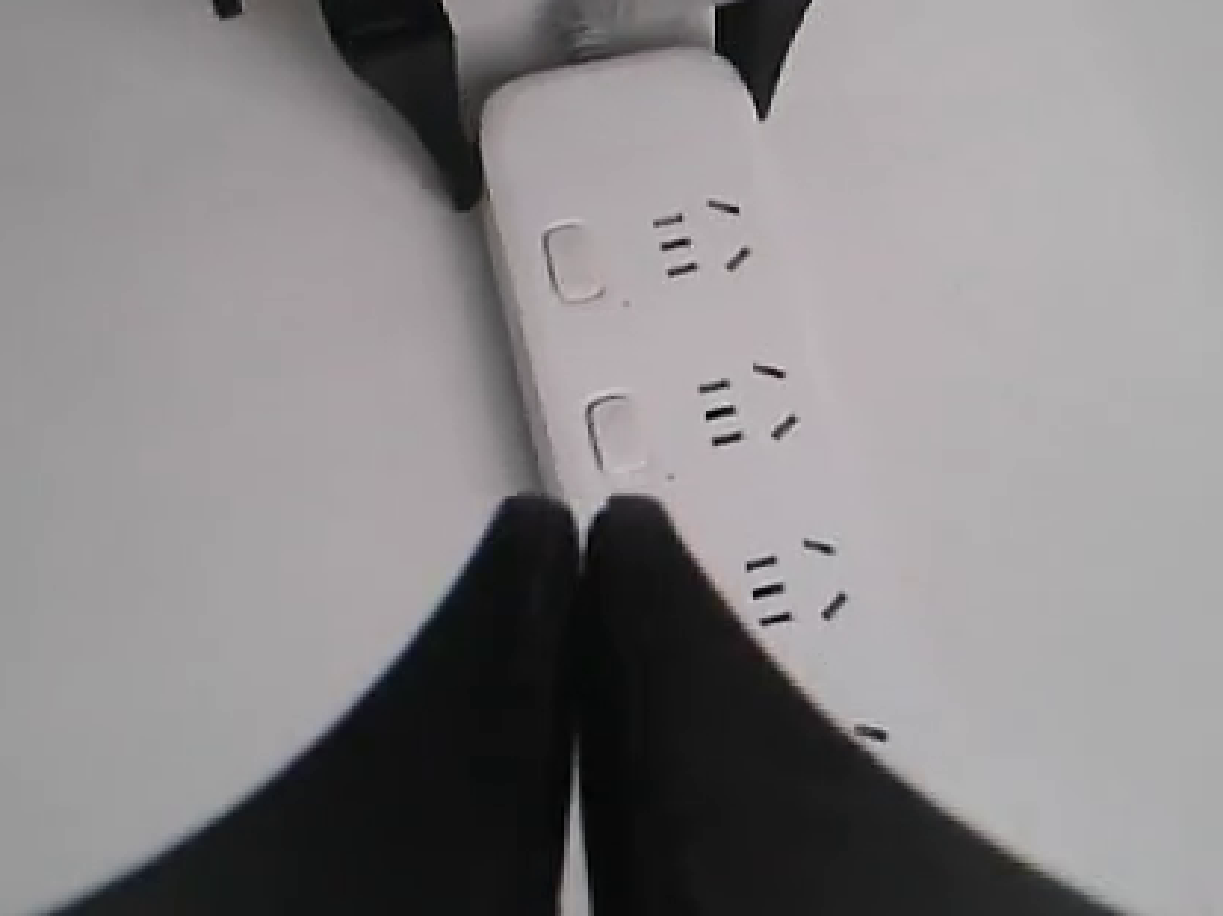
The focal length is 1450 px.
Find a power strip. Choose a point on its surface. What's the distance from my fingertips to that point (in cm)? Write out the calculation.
Where the fingertips would meet: at (579, 677), depth ~ 12.0 cm
Power strip: at (672, 376), depth ~ 33.7 cm
Forward = object depth - fingertip depth = 33.7 - 12.0 = 21.7 cm
Right of the fingertips ~ 2.4 cm
Down from the fingertips ~ -0.8 cm
Straight-line distance = sqrt(forward**2 + right**2 + down**2) = sqrt(21.7**2 + 2.4**2 + (-0.8)**2) = 21.8 cm
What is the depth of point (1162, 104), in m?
0.407
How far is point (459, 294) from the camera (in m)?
0.363
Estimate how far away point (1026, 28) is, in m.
0.407
